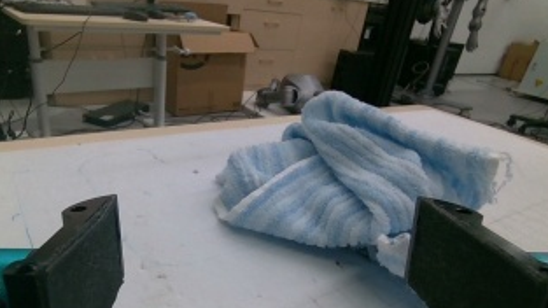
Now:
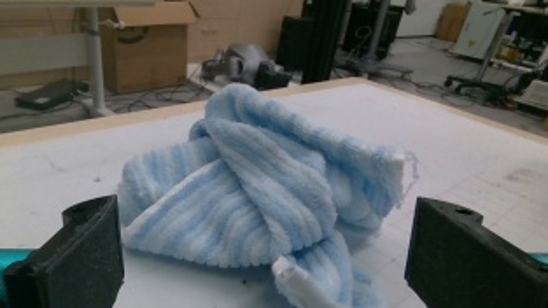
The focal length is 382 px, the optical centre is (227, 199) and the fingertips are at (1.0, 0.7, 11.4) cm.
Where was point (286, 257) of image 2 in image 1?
[386, 235]
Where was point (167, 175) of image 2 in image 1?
[266, 167]
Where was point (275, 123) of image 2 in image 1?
[371, 124]
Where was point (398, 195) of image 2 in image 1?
[490, 191]
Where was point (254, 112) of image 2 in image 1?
[351, 115]
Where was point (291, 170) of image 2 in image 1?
[389, 164]
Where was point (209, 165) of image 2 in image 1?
[305, 160]
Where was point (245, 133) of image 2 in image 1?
[344, 132]
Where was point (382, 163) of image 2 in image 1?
[477, 161]
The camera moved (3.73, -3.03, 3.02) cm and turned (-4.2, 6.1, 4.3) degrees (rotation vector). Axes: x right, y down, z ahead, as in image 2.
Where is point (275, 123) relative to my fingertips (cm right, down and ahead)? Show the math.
Match in image 1: (371, 124)
Lens distortion: small
With the camera's turn undone = (371, 124) rotated by (4.2, -6.1, -4.3) degrees = (321, 88)
Shift in x = 321 − 275 = 46 px
Pixels from centre = 321 − 227 = 94 px
Depth = (focal length × move right − pixels from centre × move ahead) / shift = (382 × 3.73 − 94 × 3.02) / 46 = (1424.86 − 283.88) / 46 = 1140.98 / 46 = 24.8 cm
Right of the camera = (x − centre x) × depth / focal length = (275 − 227) × 24.8 / 382 = 3.1 cm
Down from the camera = (y − centre y) × depth / focal length = (123 − 199) × 24.8 / 382 = -4.9 cm
From the fingertips = (right, down, depth) − fingertips = (3.1, -4.9, 24.8) − (1.0, 0.7, 11.4) = (2.1, -5.6, 13.4) cm
Between the fingers? no
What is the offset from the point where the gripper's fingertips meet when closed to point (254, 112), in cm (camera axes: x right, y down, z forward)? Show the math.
Match in image 1: (351, 115)
Lens distortion: small
With the camera's turn undone = (351, 115) rotated by (4.2, -6.1, -4.3) degrees = (302, 80)
Shift in x = 302 − 254 = 48 px
Pixels from centre = 302 − 227 = 75 px
Depth = (focal length × move right − pixels from centre × move ahead) / shift = (382 × 3.73 − 75 × 3.02) / 48 = (1424.86 − 226.5) / 48 = 1198.36 / 48 = 25.0 cm
Right of the camera = (x − centre x) × depth / focal length = (254 − 227) × 25.0 / 382 = 1.8 cm
Down from the camera = (y − centre y) × depth / focal length = (112 − 199) × 25.0 / 382 = -5.7 cm
From the fingertips = (right, down, depth) − fingertips = (1.8, -5.7, 25.0) − (1.0, 0.7, 11.4) = (0.8, -6.4, 13.6) cm
Between the fingers? no
